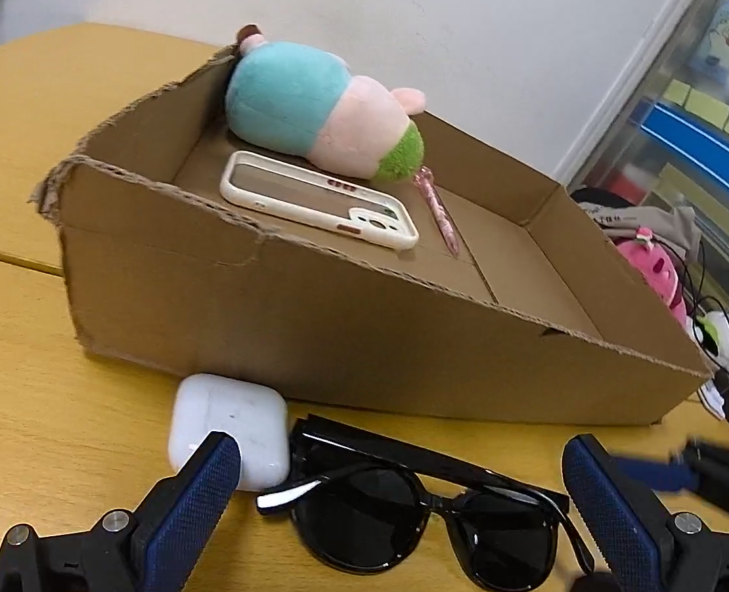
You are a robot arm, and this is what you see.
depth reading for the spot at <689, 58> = 733 mm
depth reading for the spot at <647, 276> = 501 mm
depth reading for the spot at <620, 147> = 953 mm
